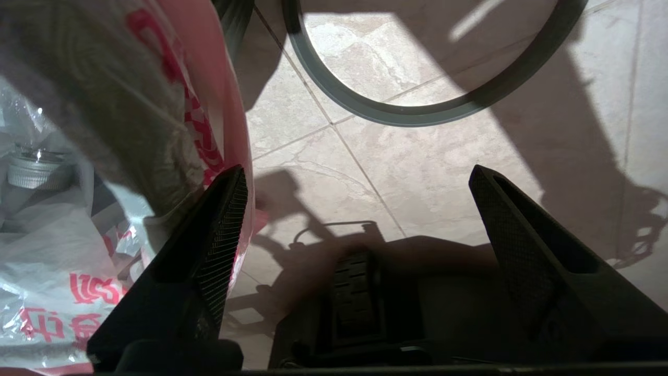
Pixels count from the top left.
farther from camera (the spot at pixel (284,172) vs the spot at pixel (282,235)) = spot at pixel (282,235)
the spot at pixel (362,89) / the spot at pixel (233,302) distance (centimetres) = 56.8
viewer distance to the spot at pixel (362,89) (centimetres) = 36.1
farther-by the spot at pixel (467,214) vs the spot at pixel (441,127) (centimetres) = 11.0
the spot at pixel (441,127) / the spot at pixel (282,235) distance (centimetres) = 29.9
lens-to-spot at pixel (267,322) distance (centimetres) = 79.4
